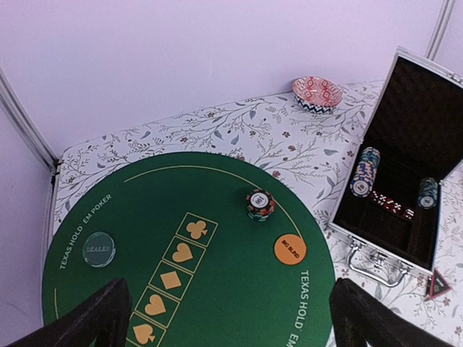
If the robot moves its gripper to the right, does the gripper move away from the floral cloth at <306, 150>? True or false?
false
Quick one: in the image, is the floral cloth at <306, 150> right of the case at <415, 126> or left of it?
left
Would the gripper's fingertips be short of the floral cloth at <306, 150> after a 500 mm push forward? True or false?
false
